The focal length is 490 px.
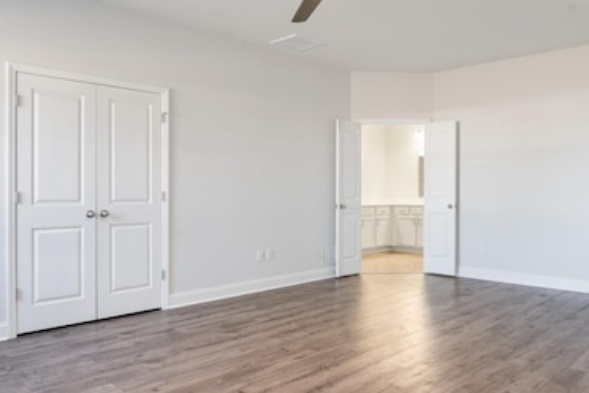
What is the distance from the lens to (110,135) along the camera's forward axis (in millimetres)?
4643

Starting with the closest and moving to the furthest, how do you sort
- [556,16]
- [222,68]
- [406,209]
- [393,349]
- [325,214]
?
[393,349], [556,16], [222,68], [325,214], [406,209]

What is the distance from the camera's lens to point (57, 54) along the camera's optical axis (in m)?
4.32

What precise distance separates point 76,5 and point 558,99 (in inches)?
207

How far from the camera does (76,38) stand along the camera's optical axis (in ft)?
14.5

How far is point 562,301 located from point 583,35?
9.45 ft

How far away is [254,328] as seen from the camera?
169 inches

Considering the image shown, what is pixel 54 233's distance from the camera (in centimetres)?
435

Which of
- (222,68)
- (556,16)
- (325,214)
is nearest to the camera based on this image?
(556,16)

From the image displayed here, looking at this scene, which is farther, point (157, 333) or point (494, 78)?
point (494, 78)

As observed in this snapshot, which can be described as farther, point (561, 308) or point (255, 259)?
point (255, 259)

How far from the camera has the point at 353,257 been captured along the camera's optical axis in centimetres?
681

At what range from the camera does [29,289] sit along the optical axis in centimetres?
423

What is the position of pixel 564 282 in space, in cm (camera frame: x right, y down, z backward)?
(323, 103, -561)

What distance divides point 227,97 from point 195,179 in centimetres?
100

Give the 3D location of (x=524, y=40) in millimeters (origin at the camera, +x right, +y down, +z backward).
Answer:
(2588, -1748, -5231)

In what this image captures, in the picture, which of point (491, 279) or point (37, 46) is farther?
point (491, 279)

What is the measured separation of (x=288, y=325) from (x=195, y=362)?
1076 mm

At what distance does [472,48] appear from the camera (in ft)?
18.3

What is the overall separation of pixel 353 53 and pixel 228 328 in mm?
3513

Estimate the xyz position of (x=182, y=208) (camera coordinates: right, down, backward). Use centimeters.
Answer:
(-114, 12, -517)

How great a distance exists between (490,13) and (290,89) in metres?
2.58

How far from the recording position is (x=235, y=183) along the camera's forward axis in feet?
18.4
